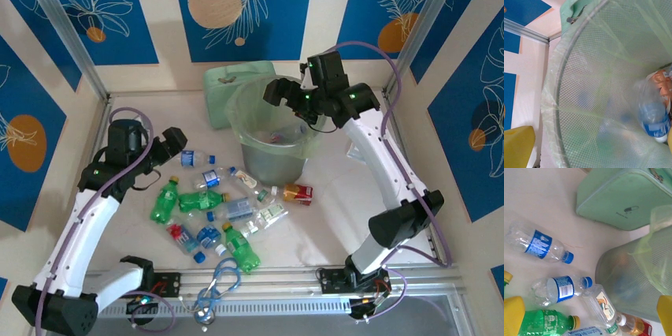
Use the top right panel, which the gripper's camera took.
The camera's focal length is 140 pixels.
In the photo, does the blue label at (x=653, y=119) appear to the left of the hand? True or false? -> False
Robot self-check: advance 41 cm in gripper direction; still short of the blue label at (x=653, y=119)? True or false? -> False
